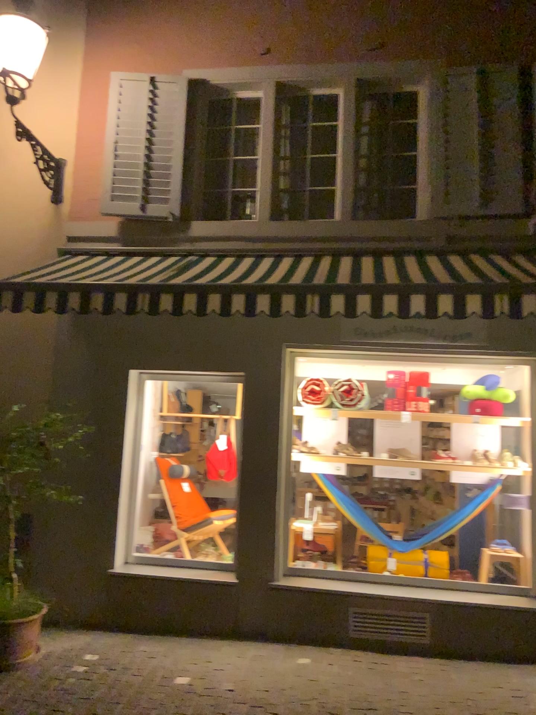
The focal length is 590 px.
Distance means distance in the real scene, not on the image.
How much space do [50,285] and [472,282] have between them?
9.54 ft

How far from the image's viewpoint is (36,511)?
4625mm

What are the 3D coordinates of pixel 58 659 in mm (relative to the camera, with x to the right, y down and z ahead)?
(-1490, 2212, 4246)

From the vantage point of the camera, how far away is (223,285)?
416 centimetres

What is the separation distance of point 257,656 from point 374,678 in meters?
0.90

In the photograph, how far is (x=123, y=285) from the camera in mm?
4191

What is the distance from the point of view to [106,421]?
16.3 feet

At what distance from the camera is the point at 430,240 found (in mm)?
4762

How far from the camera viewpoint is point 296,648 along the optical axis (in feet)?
15.5

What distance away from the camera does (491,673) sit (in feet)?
14.1

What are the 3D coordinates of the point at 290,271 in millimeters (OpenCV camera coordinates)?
(169, -569, 4285)

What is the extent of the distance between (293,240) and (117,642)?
3.48m

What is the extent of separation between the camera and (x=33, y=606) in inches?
169

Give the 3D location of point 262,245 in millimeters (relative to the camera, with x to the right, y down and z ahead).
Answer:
(-37, -850, 4855)

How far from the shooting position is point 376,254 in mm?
4488
